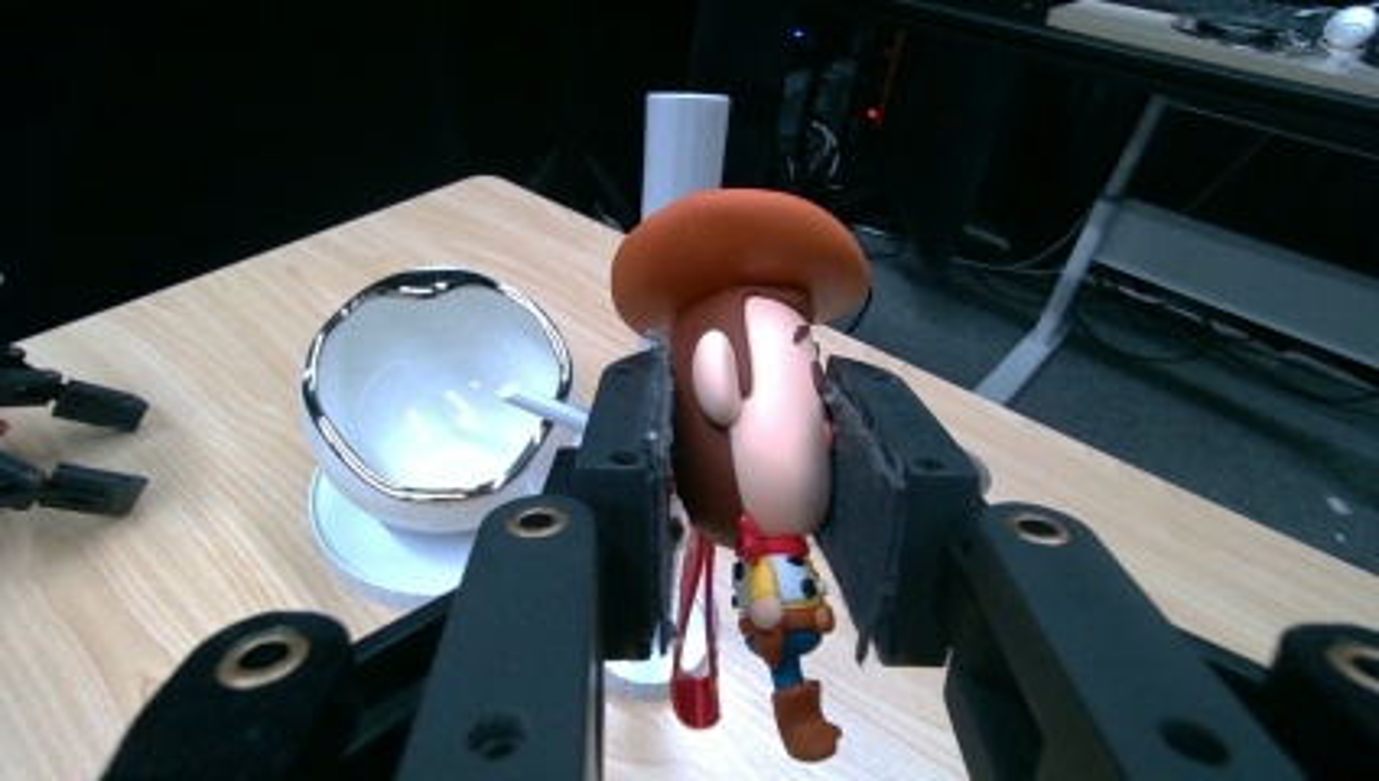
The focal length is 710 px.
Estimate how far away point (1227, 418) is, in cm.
151.9
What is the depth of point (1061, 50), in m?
1.140
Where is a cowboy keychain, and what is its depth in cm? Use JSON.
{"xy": [739, 268], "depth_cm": 10.8}
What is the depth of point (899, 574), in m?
0.077
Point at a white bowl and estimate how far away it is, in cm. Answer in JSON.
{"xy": [427, 447], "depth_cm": 39.2}
